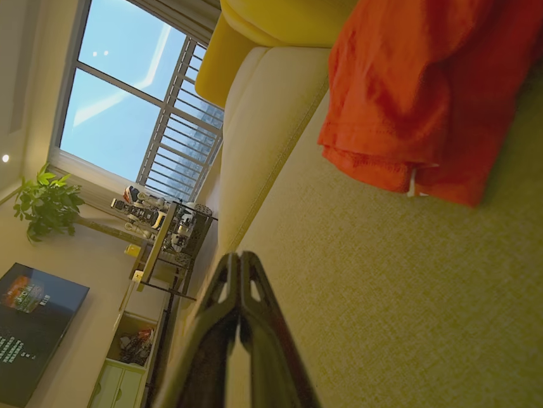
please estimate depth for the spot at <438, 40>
It's 0.15 metres away.

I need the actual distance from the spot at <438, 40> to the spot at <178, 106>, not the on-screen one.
Around 4.05 metres, point to point.

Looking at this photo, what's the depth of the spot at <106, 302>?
The depth is 2.81 metres.

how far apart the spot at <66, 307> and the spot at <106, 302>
About 0.37 metres apart.

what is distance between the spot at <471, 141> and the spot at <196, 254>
Around 2.99 metres.

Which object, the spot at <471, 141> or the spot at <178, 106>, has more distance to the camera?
The spot at <178, 106> is deeper.

